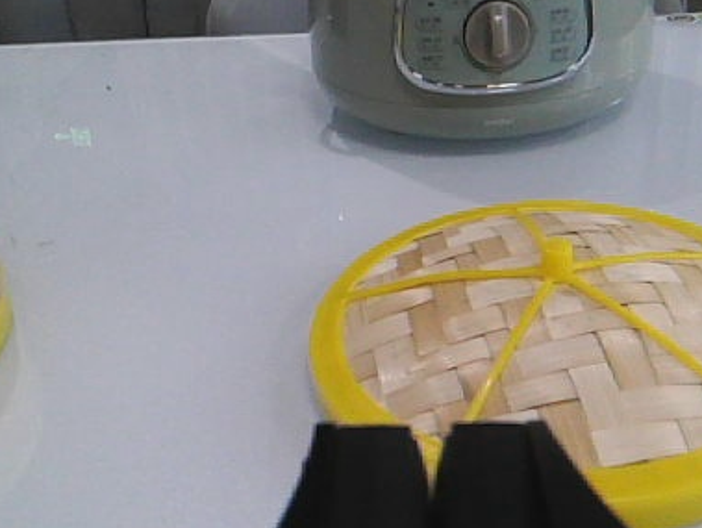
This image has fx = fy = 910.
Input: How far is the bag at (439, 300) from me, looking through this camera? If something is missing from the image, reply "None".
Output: None
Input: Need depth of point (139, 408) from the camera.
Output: Roughly 0.403 metres.
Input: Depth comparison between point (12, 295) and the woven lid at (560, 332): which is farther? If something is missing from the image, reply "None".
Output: Point (12, 295).
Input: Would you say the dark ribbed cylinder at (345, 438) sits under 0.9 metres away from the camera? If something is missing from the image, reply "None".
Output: None
